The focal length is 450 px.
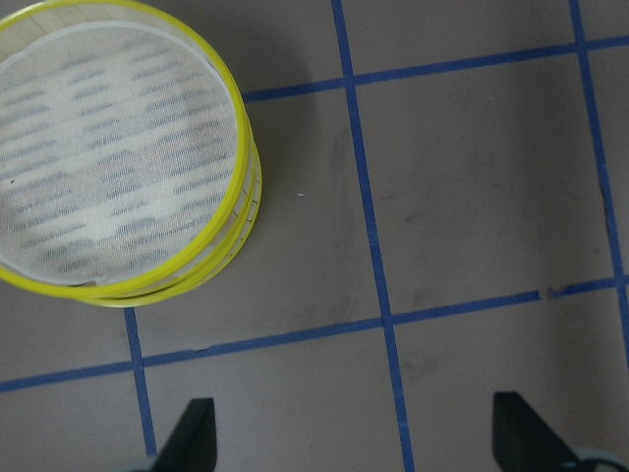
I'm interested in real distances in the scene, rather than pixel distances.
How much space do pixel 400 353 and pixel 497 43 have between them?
0.320 meters

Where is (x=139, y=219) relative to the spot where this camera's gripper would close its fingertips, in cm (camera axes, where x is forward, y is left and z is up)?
(18.3, 14.8, 7.0)

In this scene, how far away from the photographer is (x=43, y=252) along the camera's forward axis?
33.5 centimetres

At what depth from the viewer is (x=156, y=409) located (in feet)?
1.428

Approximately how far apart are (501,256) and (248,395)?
0.928 ft

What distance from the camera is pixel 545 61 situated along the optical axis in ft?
1.477

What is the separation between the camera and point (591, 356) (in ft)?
1.479

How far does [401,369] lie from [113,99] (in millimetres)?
349

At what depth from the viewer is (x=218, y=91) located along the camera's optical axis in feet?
1.144

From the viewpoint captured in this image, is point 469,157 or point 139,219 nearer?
point 139,219

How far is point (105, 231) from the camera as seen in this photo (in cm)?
34.0

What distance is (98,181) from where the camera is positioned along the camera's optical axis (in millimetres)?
344

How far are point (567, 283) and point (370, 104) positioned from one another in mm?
264

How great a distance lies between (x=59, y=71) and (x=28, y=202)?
0.341ft

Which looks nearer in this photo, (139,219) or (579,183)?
(139,219)

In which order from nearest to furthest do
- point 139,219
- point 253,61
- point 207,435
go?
point 207,435 → point 139,219 → point 253,61

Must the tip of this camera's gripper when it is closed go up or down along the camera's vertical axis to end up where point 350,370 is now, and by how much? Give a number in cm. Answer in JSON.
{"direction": "down", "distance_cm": 7.3}

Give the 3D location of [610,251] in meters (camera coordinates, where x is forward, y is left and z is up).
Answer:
(0.452, -0.290, -0.018)

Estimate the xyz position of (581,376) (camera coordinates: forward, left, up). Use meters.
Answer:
(0.450, -0.260, -0.142)

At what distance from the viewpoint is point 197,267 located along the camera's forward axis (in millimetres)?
346

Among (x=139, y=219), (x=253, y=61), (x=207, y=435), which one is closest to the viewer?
(x=207, y=435)

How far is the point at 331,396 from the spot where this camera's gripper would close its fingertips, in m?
0.299

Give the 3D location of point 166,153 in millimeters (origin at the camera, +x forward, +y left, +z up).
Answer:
(348, 118, 61)

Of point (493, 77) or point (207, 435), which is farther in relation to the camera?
point (493, 77)

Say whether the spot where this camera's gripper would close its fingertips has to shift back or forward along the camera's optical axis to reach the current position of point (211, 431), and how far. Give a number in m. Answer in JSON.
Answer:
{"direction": "back", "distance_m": 0.019}

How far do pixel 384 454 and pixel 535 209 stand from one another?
0.927ft

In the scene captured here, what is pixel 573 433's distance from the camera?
45.0 cm
